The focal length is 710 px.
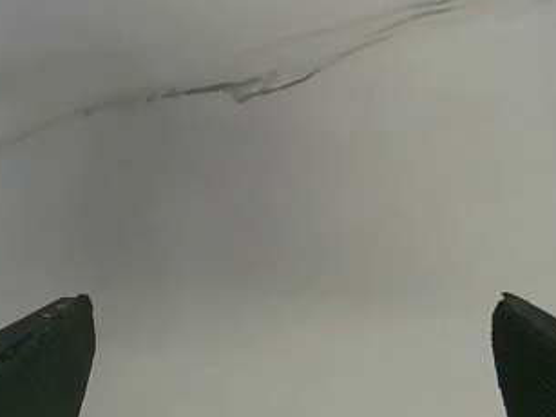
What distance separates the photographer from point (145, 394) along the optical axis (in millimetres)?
217

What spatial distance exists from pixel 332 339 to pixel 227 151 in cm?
7.1

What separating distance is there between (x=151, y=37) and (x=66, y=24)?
2.7 cm

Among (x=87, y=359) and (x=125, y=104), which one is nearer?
(x=87, y=359)

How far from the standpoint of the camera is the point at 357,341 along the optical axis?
237 mm

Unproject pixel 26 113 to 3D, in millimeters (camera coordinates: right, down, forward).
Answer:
(-78, -29, 220)

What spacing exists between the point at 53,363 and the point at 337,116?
0.479ft

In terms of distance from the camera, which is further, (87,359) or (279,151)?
(279,151)

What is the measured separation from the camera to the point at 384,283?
0.242m

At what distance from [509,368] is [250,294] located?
106mm

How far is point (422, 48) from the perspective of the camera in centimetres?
26.0

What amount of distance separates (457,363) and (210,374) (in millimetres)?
87

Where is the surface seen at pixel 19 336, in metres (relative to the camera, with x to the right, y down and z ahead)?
(-0.044, 0.022, 0.120)

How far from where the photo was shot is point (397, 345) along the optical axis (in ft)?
0.789

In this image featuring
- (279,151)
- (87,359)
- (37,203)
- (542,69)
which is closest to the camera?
(87,359)

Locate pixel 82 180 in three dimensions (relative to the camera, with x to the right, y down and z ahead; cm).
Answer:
(-6.1, -0.9, 22.2)

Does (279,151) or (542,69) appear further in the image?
(542,69)

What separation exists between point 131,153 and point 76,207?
2.4cm

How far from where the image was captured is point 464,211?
25.4 cm

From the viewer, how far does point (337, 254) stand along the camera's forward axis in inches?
9.43

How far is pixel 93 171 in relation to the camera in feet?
0.731

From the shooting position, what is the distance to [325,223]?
240mm

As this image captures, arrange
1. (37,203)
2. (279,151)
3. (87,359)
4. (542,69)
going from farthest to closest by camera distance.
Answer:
(542,69) > (279,151) > (37,203) > (87,359)
